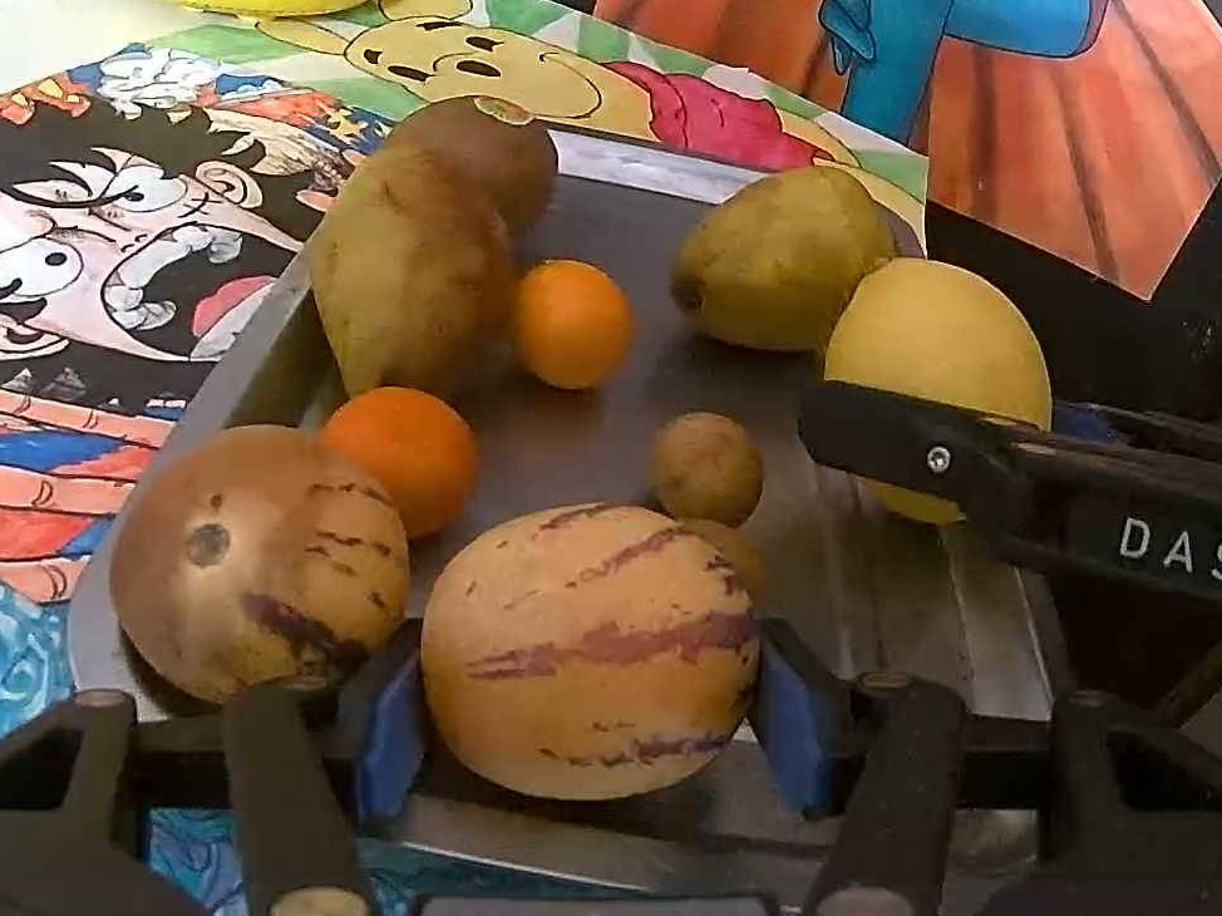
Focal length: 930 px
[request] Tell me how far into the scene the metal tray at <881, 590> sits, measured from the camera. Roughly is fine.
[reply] Somewhere near 21 centimeters.
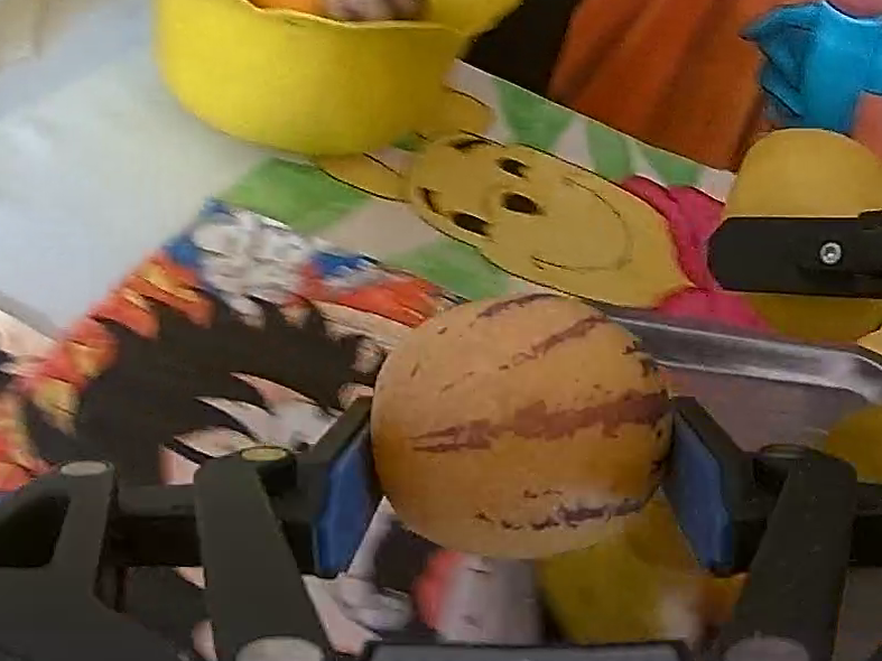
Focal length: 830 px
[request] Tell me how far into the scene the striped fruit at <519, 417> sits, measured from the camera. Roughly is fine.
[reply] Somewhere near 12 centimeters.
